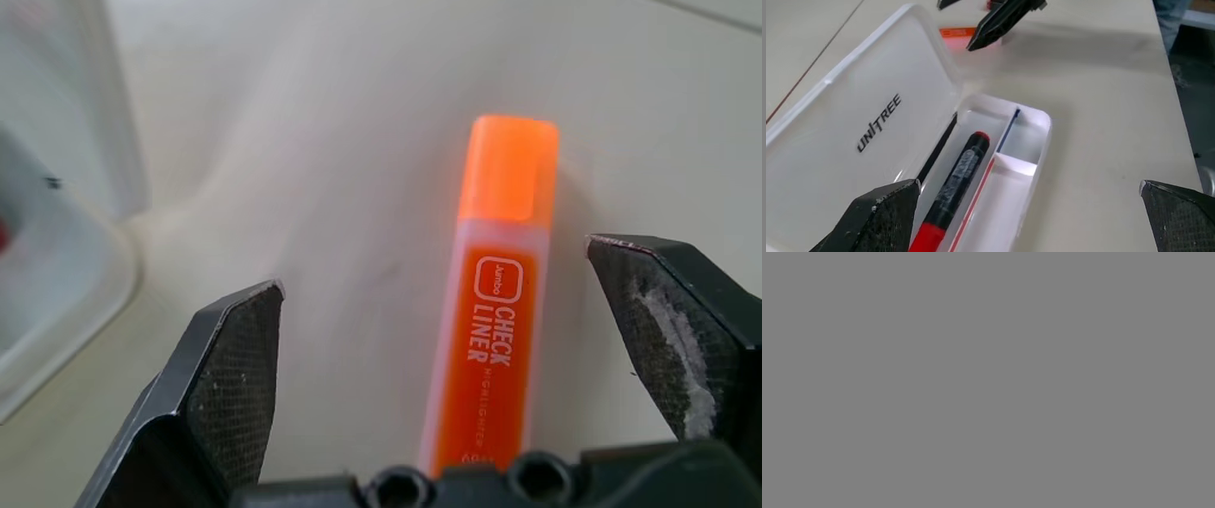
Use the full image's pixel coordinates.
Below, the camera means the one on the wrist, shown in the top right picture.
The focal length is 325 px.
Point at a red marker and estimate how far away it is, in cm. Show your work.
Position in the image: (947, 201)
Edge pixels: (935, 198), (957, 209)
Span in pixels = sqrt((957 - 935)^2 + (209 - 198)^2) = 25 px
Real span: about 1.7 cm
Depth = focal length * real span / span in pixels = 325 * 1.7 / 25 = 22.1 cm
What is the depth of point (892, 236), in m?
0.08
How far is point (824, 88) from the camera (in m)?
0.18
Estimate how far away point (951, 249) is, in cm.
22.4
